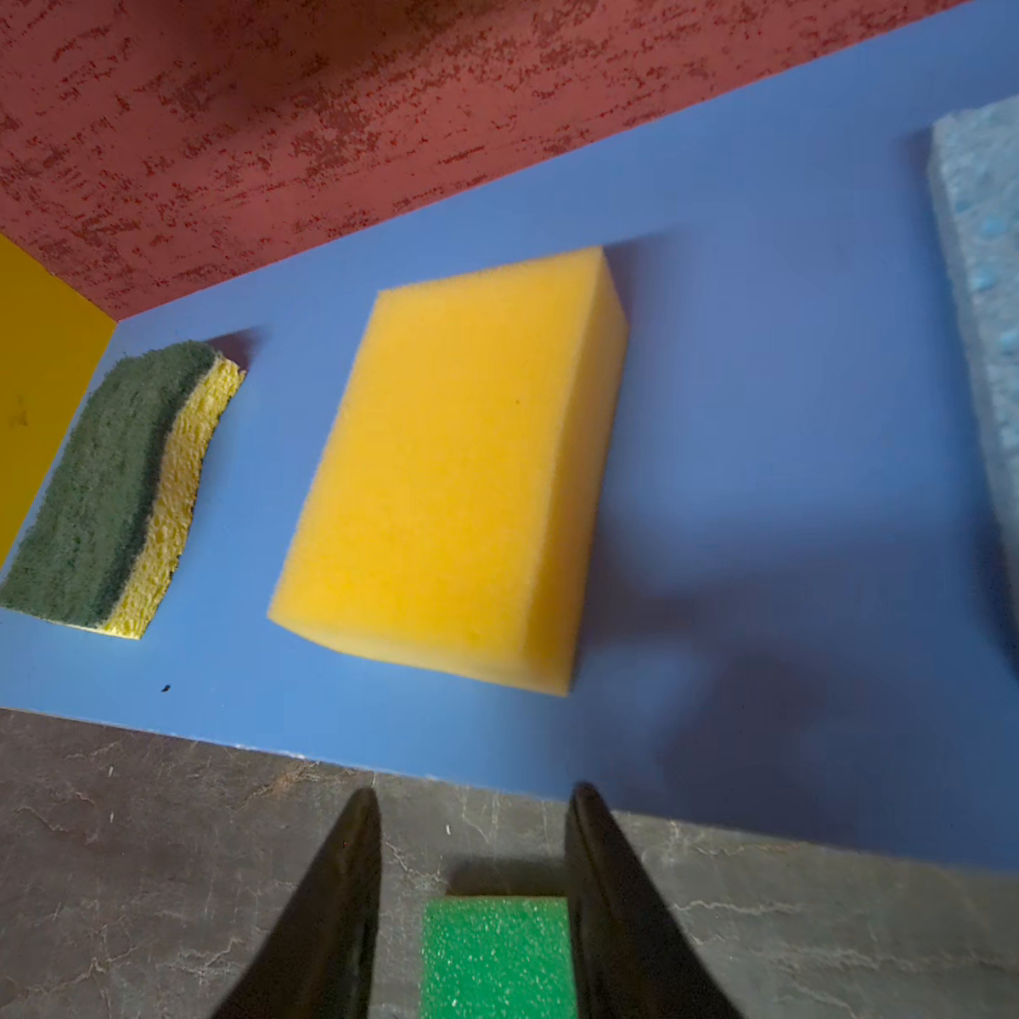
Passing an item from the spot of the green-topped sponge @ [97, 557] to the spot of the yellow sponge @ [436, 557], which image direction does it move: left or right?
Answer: right
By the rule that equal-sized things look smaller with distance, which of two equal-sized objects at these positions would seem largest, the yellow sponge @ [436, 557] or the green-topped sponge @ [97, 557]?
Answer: the yellow sponge
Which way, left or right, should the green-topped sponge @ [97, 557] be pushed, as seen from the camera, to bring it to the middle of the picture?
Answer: right
